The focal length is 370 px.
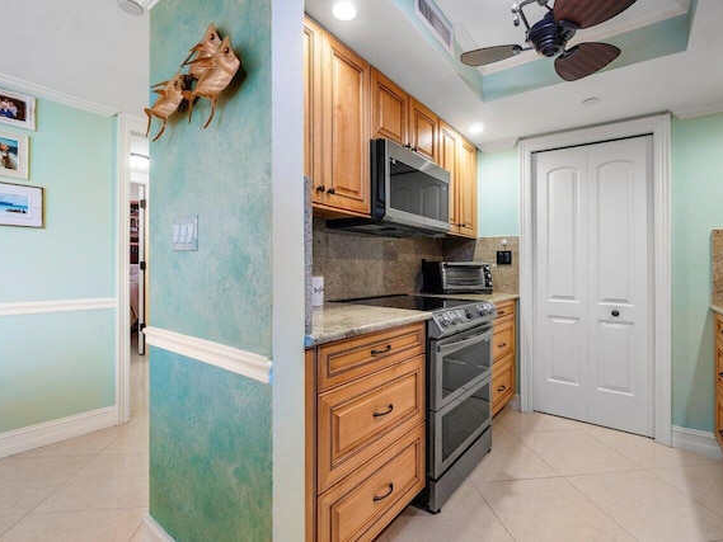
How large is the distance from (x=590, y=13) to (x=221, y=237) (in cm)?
151

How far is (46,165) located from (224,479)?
8.14 feet

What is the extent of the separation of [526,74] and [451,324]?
5.37 feet

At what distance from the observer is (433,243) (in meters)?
3.38

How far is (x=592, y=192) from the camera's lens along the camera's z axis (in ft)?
9.12

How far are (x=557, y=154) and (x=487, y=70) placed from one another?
997mm

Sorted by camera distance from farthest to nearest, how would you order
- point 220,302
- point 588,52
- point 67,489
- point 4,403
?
1. point 4,403
2. point 67,489
3. point 588,52
4. point 220,302

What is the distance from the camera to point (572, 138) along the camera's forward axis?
2.83 m

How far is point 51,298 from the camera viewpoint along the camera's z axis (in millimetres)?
2533

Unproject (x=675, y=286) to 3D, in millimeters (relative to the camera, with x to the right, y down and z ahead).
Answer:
(2142, 105, 2469)

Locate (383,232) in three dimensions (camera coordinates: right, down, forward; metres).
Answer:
(0.15, -0.26, 2.51)

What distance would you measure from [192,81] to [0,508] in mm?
2183

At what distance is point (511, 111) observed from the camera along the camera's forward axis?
8.32 feet

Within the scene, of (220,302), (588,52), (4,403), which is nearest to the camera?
(220,302)

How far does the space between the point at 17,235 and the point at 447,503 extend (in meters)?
2.99

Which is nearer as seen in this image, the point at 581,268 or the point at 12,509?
the point at 12,509

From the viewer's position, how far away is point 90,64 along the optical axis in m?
2.11

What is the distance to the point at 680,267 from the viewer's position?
8.05ft

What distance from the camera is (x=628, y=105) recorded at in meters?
2.40

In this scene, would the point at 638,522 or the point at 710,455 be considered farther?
the point at 710,455

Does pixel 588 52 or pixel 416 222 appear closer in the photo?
pixel 588 52

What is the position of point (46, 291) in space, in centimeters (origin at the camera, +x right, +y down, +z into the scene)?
(-208, 14, 251)

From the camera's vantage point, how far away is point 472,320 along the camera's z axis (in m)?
2.02
